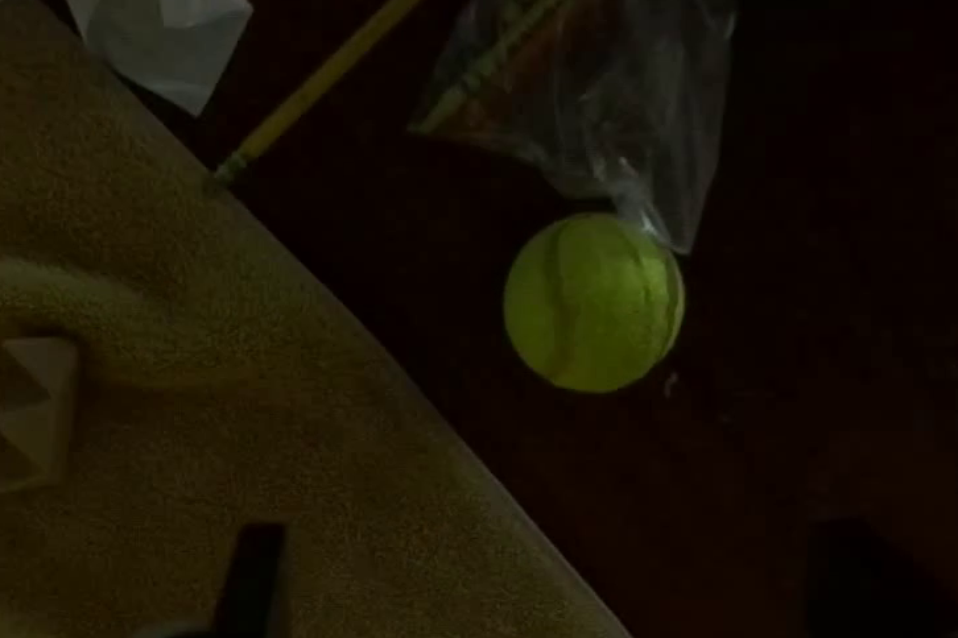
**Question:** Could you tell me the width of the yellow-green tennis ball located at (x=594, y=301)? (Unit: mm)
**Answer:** 62

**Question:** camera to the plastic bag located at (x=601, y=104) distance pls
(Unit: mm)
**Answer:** 302

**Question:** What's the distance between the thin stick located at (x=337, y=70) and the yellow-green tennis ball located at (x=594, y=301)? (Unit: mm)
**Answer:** 118

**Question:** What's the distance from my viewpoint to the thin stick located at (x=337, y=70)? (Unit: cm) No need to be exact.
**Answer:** 33

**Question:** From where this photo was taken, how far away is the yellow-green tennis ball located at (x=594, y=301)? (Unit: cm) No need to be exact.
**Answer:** 32

